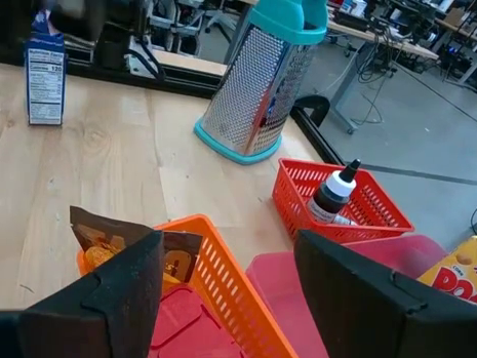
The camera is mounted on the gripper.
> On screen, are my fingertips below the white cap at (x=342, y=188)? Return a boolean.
True
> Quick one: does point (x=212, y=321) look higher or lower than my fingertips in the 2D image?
Lower
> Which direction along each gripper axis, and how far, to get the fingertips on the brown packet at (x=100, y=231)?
Left: 6.8 centimeters, down: 3.8 centimeters, forward: 7.9 centimeters
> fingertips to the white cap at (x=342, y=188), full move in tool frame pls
Right: 14.1 centimeters, down: 6.8 centimeters, forward: 22.9 centimeters
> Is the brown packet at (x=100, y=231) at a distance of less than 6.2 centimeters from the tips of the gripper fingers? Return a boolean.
False
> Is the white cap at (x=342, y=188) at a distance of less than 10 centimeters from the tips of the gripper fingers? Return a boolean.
False
